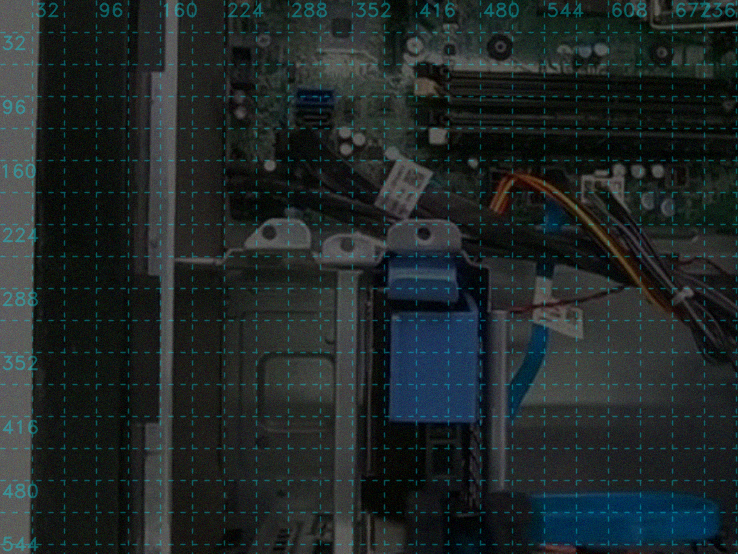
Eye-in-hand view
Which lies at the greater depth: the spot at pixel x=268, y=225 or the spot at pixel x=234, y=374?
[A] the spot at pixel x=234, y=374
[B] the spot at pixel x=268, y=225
[A] the spot at pixel x=234, y=374
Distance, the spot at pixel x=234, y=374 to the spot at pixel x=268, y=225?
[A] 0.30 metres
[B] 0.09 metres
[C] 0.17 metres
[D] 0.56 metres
[C] 0.17 metres
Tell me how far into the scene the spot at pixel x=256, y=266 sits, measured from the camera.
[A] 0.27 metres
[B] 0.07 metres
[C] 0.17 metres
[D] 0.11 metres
[C] 0.17 metres
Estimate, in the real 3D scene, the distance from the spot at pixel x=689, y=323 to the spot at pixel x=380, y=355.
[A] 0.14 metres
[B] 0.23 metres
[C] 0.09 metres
[A] 0.14 metres
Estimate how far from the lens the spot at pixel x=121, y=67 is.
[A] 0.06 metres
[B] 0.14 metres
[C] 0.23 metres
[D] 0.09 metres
[B] 0.14 metres
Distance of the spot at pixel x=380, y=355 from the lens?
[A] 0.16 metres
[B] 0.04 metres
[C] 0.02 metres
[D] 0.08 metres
[A] 0.16 metres
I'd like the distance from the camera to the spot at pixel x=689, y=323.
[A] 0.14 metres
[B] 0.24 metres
[B] 0.24 metres
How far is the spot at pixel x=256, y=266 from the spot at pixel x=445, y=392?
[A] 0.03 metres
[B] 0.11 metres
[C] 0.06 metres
[C] 0.06 metres
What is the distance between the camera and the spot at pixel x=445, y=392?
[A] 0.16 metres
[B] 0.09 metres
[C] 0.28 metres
[A] 0.16 metres
